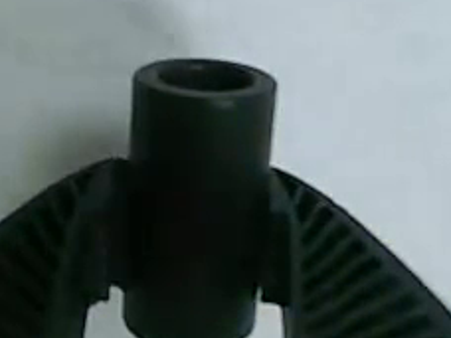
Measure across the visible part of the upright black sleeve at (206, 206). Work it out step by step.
Real span: about 2.1 cm
Edges: (125, 198), (271, 214)
Span in pixels = sqrt((271 - 125)^2 + (214 - 198)^2) = 147 px
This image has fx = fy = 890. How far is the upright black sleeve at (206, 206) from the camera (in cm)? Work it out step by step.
Distance = focal length * real span / span in pixels = 890 * 2.1 / 147 = 12.7 cm
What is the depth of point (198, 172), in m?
0.119
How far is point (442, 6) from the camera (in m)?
0.144
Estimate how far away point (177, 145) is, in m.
0.119
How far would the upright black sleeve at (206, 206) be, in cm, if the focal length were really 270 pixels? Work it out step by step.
Distance = focal length * real span / span in pixels = 270 * 2.1 / 147 = 3.9 cm
